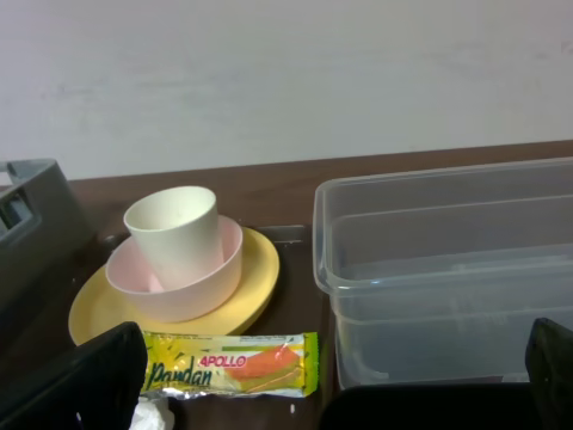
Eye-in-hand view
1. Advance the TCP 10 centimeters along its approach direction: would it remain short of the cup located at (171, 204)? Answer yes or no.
yes
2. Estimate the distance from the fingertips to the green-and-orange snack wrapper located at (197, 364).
209 millimeters
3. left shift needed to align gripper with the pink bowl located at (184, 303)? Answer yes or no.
yes
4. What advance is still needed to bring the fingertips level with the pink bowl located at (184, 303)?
183 millimeters
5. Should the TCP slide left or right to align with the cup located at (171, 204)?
left
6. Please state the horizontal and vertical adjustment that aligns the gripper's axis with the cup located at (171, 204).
left 143 millimeters / down 66 millimeters
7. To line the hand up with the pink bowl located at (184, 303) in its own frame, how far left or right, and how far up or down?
left 118 millimeters / down 127 millimeters
